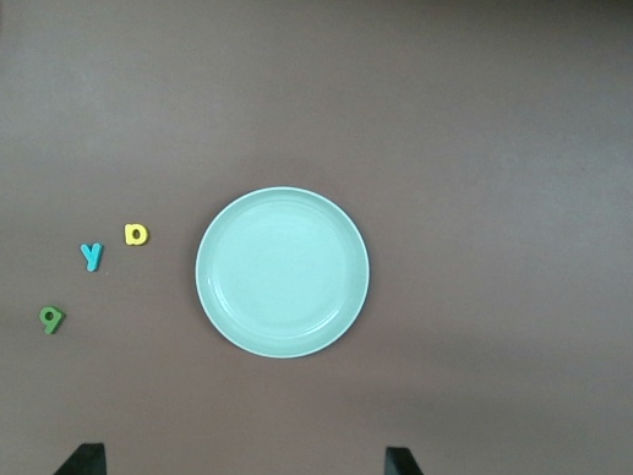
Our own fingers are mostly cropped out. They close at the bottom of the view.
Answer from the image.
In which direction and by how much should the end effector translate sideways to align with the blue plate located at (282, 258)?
1.6 cm right
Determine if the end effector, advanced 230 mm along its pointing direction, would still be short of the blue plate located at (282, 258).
yep
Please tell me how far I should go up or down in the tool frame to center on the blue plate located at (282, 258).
4.4 cm up
